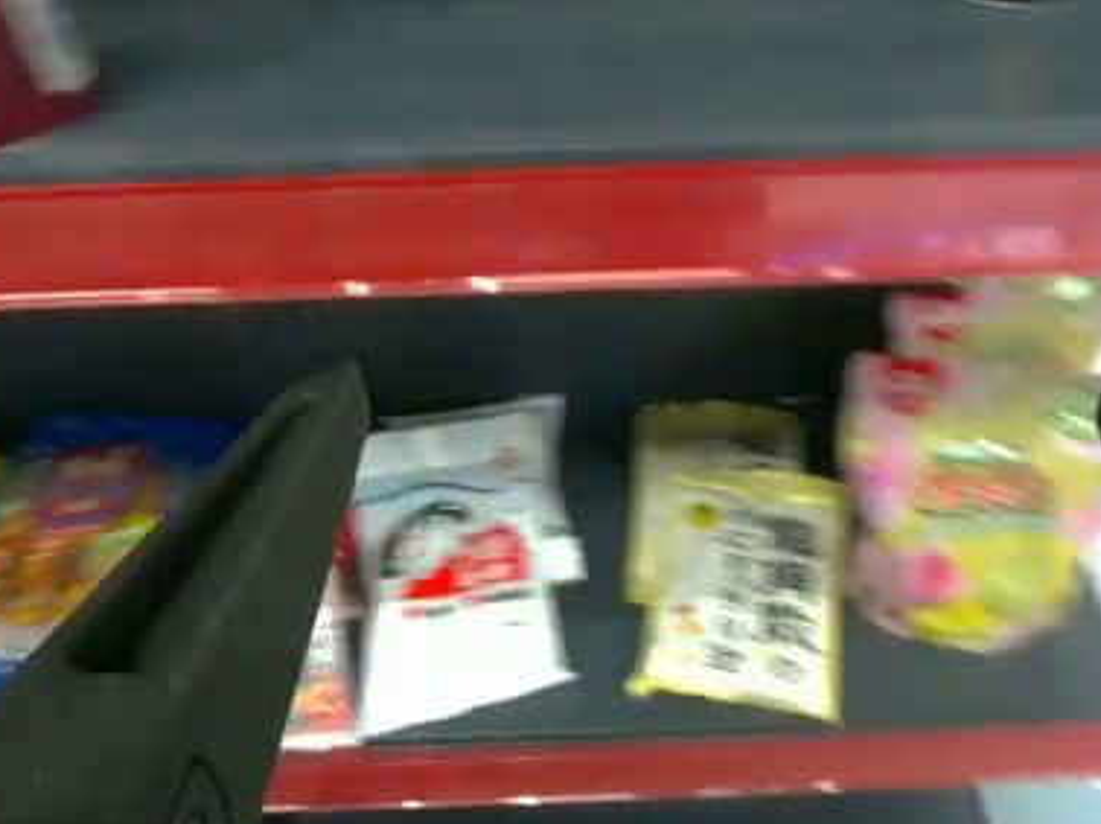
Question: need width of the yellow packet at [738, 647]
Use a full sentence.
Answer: The width across the yellow packet at [738, 647] works out to 0.118m.

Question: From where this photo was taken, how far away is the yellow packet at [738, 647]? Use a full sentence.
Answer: The depth at the yellow packet at [738, 647] is 0.642m.

